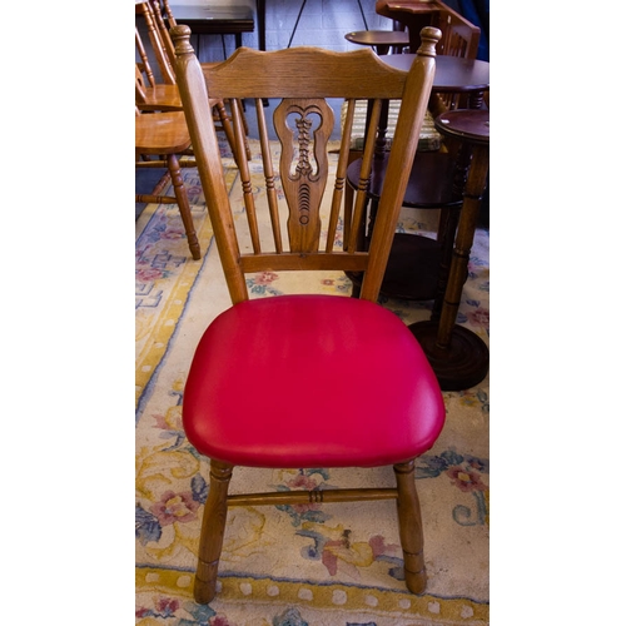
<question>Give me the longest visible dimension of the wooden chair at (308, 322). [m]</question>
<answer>1.0 meters.</answer>
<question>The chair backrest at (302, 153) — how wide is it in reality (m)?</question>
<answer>0.4 meters.</answer>
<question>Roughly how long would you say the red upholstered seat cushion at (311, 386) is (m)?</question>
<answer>0.4 meters.</answer>
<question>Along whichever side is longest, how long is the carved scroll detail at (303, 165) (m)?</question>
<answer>0.3 meters.</answer>
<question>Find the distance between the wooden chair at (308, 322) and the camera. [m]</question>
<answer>1.4 meters.</answer>
